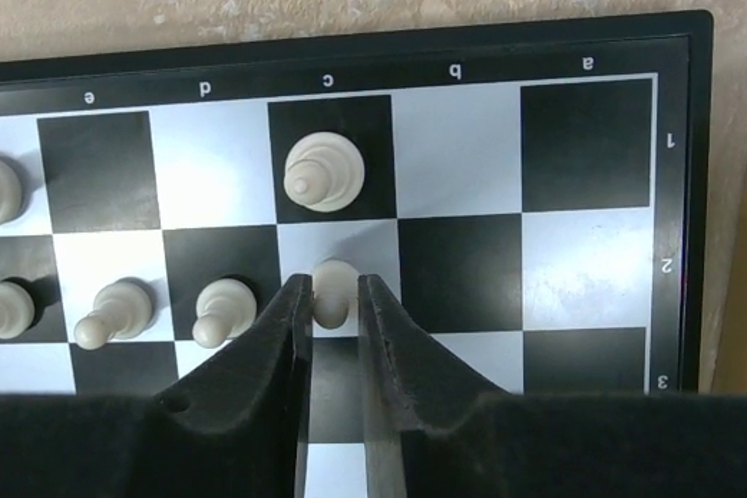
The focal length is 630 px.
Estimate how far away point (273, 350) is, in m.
0.096
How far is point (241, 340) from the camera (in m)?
0.101
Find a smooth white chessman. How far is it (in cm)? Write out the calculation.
Location: (323, 167)
Opposite edges: (324, 132), (324, 211)
Apparent size = 211 - 132 = 79 px
Actual size ≈ 2.0 cm
Depth = focal length × actual size / apparent size = 630 × 2.0 / 79 = 15.9 cm
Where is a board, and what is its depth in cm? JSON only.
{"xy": [525, 128], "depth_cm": 15.4}
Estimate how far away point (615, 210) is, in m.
0.156
